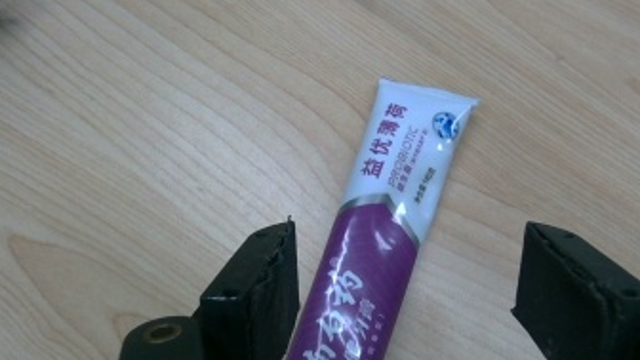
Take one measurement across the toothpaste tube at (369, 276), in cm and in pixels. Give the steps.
Physical span ≈ 3.2 cm
Edges: (322, 260), (405, 289)
Span in pixels = √((405 - 322)² + (289 - 260)²) = 88 px
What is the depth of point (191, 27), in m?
0.20
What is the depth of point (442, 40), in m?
0.20
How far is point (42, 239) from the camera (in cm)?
16.7
